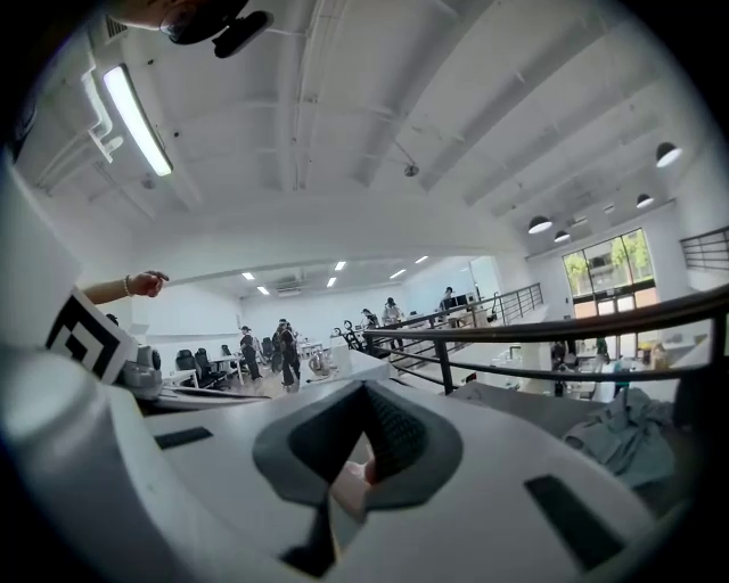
the surface at (360, 193) range from camera (centimetres) = 282
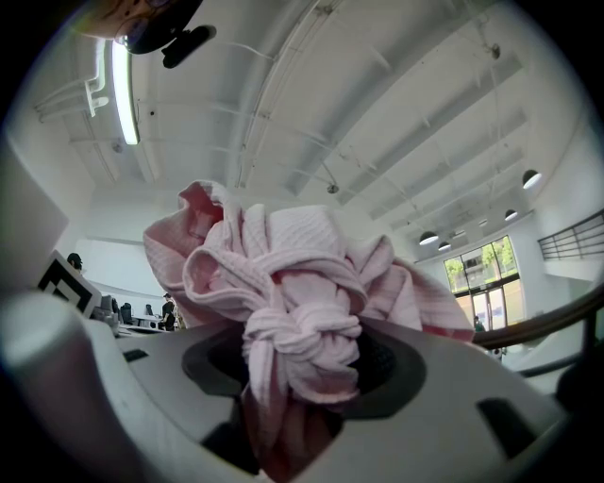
the surface at (335, 189) range from camera (centimetres) = 213
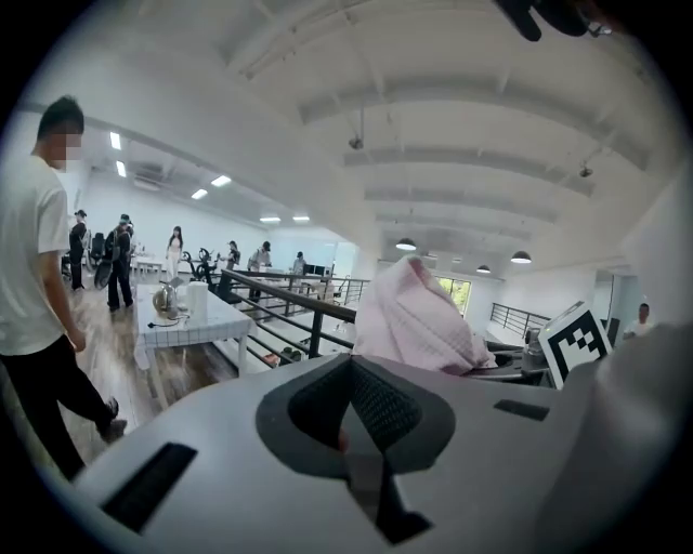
the surface at (458, 181) range from camera (centimetres) = 313
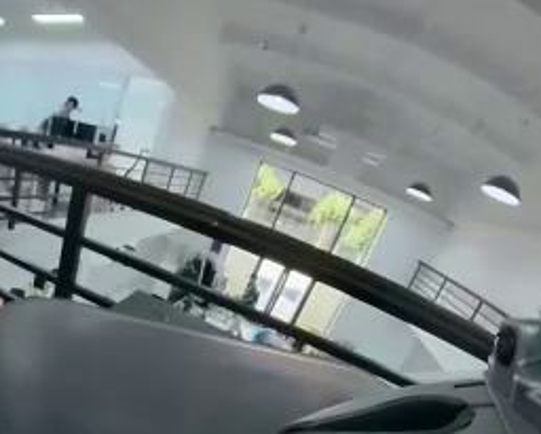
the surface at (66, 288) range from camera (centimetres) = 90
